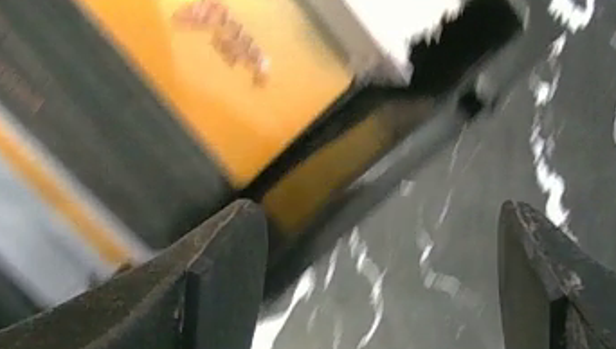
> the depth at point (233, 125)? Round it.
I'd estimate 9 inches.
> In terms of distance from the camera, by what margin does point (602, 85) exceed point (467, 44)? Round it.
3 inches, approximately.
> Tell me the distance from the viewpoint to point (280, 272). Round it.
That's 7 inches.
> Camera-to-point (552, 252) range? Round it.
4 inches, roughly.
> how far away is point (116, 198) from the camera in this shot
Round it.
About 9 inches from the camera.
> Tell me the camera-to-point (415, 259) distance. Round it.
Point (415, 259) sits about 11 inches away.
